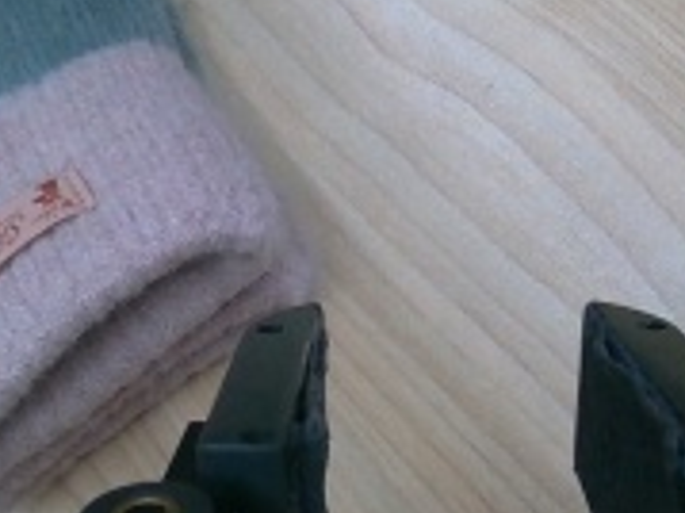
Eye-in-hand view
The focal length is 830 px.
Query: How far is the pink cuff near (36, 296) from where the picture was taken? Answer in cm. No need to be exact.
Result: Approximately 14 centimeters.
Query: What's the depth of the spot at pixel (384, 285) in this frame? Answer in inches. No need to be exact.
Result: Around 7 inches.
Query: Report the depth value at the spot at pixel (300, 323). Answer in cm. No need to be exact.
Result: Somewhere near 10 centimeters.
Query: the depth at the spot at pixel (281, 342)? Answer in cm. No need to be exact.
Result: 9 centimeters or so.
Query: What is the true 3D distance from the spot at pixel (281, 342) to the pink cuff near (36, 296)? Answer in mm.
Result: 64 millimeters or so.
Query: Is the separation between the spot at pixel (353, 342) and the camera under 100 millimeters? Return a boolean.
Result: False
